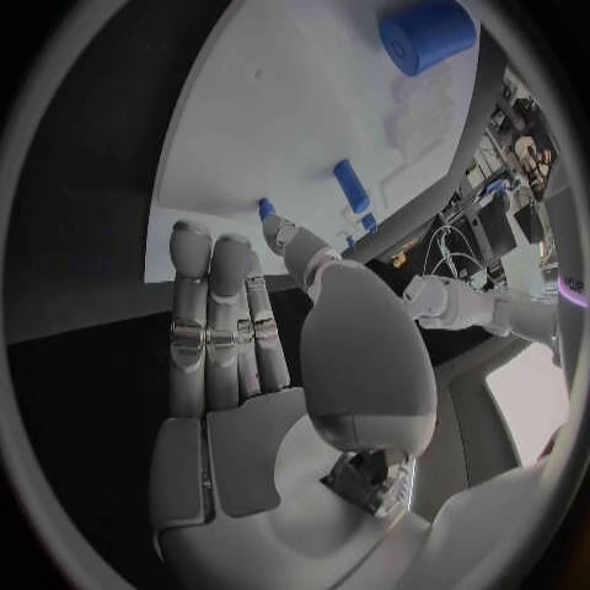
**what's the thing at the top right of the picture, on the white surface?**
a large blue cylinder

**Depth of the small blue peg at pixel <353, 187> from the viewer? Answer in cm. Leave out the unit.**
11.9

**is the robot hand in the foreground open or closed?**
The hand is open, with its fingers extended.

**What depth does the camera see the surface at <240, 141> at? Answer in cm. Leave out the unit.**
8.0

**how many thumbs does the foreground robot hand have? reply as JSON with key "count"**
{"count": 1}

